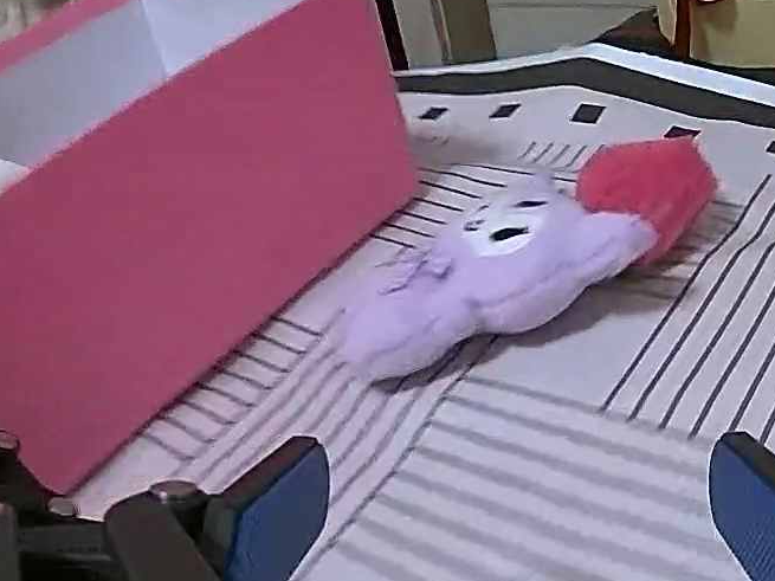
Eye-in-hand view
how long the purple plush at pixel (510, 264) is? Roughly is fine. Use a full sentence. Answer: The longest visible dimension of the purple plush at pixel (510, 264) is 10cm.
Work out how far the purple plush at pixel (510, 264) is from the pink box at pixel (207, 131). Roughly is fine. Use a full sentence. Answer: From the purple plush at pixel (510, 264) to the pink box at pixel (207, 131) it is 12cm.
